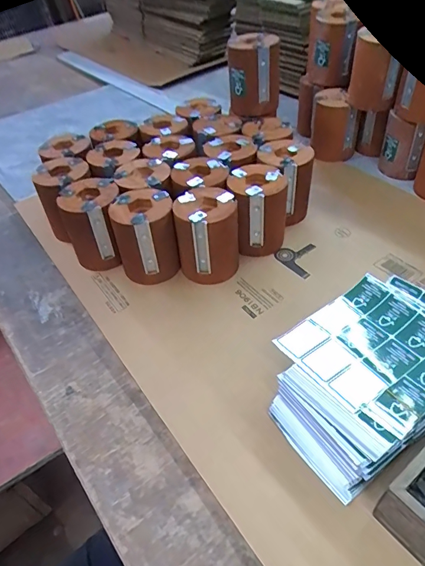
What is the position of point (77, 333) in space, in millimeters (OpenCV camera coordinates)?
(-171, 64, 529)

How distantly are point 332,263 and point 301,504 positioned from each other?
31.1 centimetres

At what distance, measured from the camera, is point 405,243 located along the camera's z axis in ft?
1.93

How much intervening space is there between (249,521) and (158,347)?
0.21 m

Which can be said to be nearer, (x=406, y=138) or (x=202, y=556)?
(x=202, y=556)

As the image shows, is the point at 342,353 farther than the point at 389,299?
No

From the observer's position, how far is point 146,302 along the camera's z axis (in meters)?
0.54

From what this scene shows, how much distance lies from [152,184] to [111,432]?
322 millimetres

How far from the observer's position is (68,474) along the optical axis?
993 millimetres

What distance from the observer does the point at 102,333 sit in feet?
1.73

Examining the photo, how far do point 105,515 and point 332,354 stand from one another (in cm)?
25.1

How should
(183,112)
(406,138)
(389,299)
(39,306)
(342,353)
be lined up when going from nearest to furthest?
(342,353), (389,299), (39,306), (406,138), (183,112)

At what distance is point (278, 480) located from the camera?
38.9cm

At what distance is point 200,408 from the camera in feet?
1.43

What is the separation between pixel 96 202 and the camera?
53.4 cm

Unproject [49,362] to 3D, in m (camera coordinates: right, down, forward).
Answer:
(-0.194, 0.094, 0.496)

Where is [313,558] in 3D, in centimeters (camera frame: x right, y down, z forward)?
(8.2, 22.5, 34.0)

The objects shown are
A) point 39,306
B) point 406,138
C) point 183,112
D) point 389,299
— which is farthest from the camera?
point 183,112

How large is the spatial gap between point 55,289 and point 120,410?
0.751ft

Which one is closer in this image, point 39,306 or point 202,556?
point 202,556

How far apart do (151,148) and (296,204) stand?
236mm

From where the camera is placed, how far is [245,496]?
0.38 meters

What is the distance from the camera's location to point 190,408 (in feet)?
1.44
